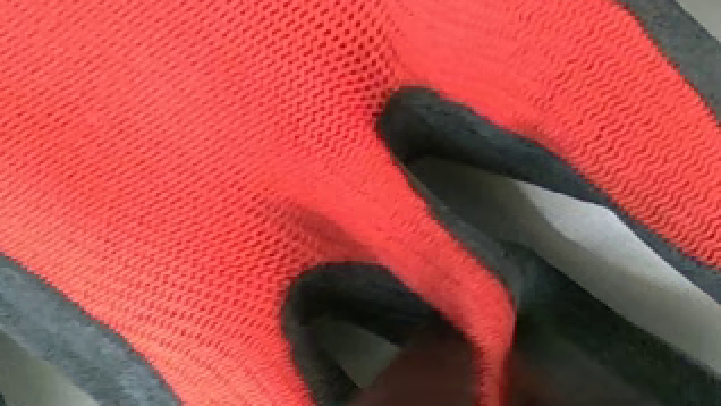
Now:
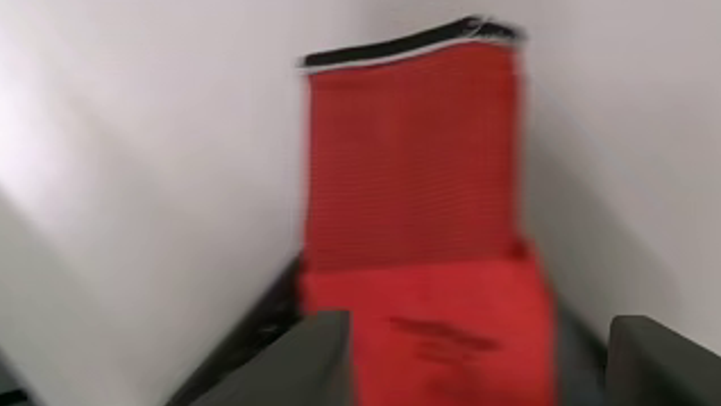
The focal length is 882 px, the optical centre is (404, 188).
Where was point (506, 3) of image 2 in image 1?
out of view
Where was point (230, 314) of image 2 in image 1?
out of view
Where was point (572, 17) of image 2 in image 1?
out of view
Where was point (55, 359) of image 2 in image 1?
out of view
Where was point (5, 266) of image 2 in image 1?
out of view
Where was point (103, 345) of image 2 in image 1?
out of view
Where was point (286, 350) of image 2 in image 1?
on the gripper
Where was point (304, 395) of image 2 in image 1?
on the gripper
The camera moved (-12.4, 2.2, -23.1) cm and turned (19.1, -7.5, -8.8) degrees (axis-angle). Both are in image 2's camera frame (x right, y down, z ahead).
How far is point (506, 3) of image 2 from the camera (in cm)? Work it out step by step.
In image 1: out of view, so can't triangulate
Estimated depth: about 34.8 cm
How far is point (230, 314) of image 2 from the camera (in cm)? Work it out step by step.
In image 1: out of view, so can't triangulate
Estimated depth: about 37.7 cm
